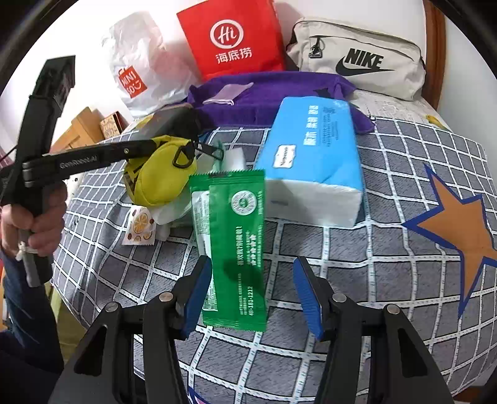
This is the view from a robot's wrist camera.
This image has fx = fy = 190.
(1) Would a 1.4 inches slot accommodate the green sachet widthwise? Answer yes or no.
Solution: No
(2) Please report the distance between the lens and the checked bedspread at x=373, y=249. Report lengths in inches.
Solution: 5.4 inches
